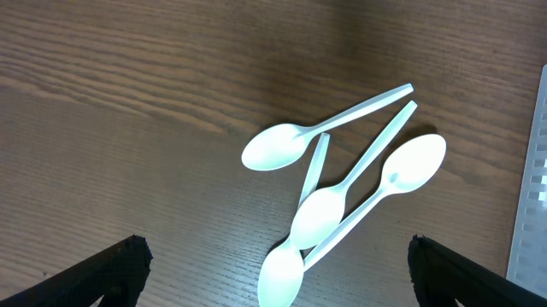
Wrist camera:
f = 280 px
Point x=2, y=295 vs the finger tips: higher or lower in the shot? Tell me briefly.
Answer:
In the shot, point x=2, y=295 appears lower than the finger tips.
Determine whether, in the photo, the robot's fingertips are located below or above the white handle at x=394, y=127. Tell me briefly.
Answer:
In the photo, the robot's fingertips are below the white handle at x=394, y=127.
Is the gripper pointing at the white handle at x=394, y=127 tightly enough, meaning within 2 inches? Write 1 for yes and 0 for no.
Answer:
0
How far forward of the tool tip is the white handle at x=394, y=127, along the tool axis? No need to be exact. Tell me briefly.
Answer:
Around 7 inches to go.
